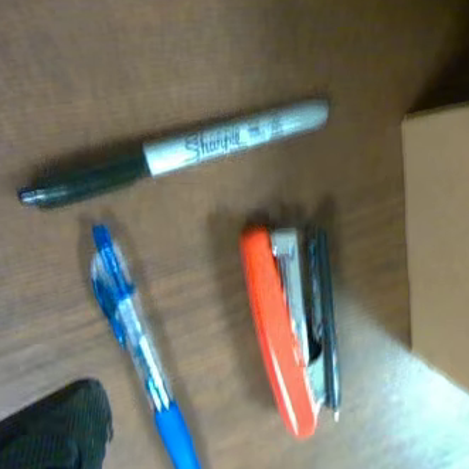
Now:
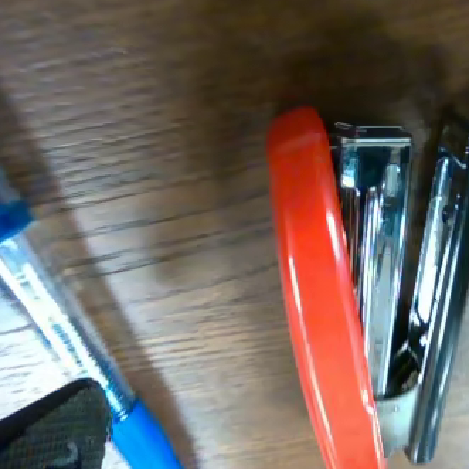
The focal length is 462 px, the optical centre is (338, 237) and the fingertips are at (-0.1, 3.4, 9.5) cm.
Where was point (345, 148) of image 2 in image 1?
[272, 238]
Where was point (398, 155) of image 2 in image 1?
[292, 239]
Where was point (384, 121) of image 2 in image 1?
[283, 233]
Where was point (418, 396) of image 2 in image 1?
[323, 359]
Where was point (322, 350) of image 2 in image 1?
[273, 331]
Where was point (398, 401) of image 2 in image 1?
[314, 363]
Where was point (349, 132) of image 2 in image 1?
[273, 231]
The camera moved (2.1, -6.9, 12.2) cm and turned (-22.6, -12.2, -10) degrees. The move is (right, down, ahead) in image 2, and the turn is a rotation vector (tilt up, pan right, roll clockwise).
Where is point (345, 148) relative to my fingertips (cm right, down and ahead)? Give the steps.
Match in image 1: (272, 238)
Lens distortion: small
Corrected for the turn = (272, 238) rotated by (22.6, 12.2, 10) degrees = (388, 43)
Disparity in y = 43 − 148 = -105 px
Pixels from centre = 43 − 237 = -194 px
Depth = (focal length × move down − pixels from centre × move ahead) / disparity = (462 × (-6.9) − (-194) × 12.2) / (-105) = (-3187.8 − (-2366.8)) / (-105) = -821 / (-105) = 7.8 cm
Right of the camera = (x − centre x) × depth / focal length = (345 − 338) × 7.8 / 462 = 0.1 cm
Down from the camera = (y − centre y) × depth / focal length = (148 − 237) × 7.8 / 462 = -1.5 cm
From the fingertips = (right, down, depth) − fingertips = (0.1, -1.5, 7.8) − (-0.1, 3.4, 9.5) = (0.2, -4.9, -1.7) cm
Is that point where the fingertips would close? no
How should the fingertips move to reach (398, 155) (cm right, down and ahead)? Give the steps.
Match in image 1: (292, 239)
Lens distortion: small
Corrected for the turn = (292, 239) rotated by (22.6, 12.2, 10) degrees = (409, 47)
Disparity in y = 47 − 155 = -108 px
Pixels from centre = 47 − 237 = -190 px
Depth = (focal length × move down − pixels from centre × move ahead) / disparity = (462 × (-6.9) − (-190) × 12.2) / (-108) = (-3187.8 − (-2318)) / (-108) = -869.8 / (-108) = 8.1 cm
Right of the camera = (x − centre x) × depth / focal length = (398 − 338) × 8.1 / 462 = 1.1 cm
Down from the camera = (y − centre y) × depth / focal length = (155 − 237) × 8.1 / 462 = -1.4 cm
From the fingertips = (right, down, depth) − fingertips = (1.1, -1.4, 8.1) − (-0.1, 3.4, 9.5) = (1.2, -4.8, -1.4) cm
Is that point where the fingertips would close? no
